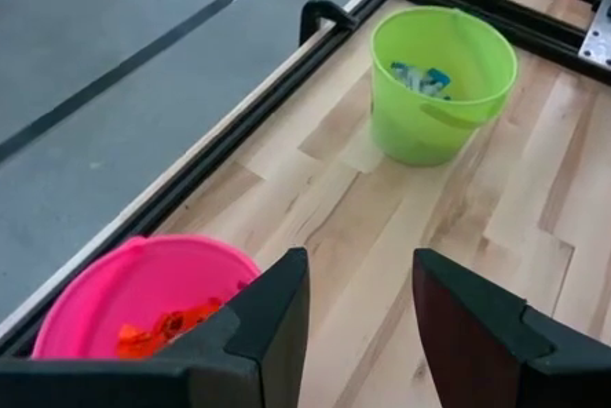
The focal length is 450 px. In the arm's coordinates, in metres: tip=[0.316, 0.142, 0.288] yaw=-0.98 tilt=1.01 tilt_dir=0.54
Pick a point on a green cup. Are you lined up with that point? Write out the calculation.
Green cup: at (425, 37)
Where the gripper would land if lowered vertically: below the image
Offset right in the image: about 0.120 m
Offset up in the image: about 0.384 m
Image right, in the arm's axes = (cos(yaw), sin(yaw)) = (cos(-0.98), sin(-0.98)) = (0.557, -0.830)
Image up, in the arm's axes = (-sin(yaw), cos(yaw)) = (0.830, 0.557)
Move = offset right * image right + offset up * image up = 0.120 * (0.557, -0.830) + 0.384 * (0.830, 0.557) = (0.386, 0.114) m
Target = tip + move = (0.316, 0.142) + (0.386, 0.114) = (0.702, 0.256) m
Length of the move = sqrt(0.386^2 + 0.114^2) = 0.402 m
Lined up (within 0.02 m)? 0.402 >= 0.02, so no
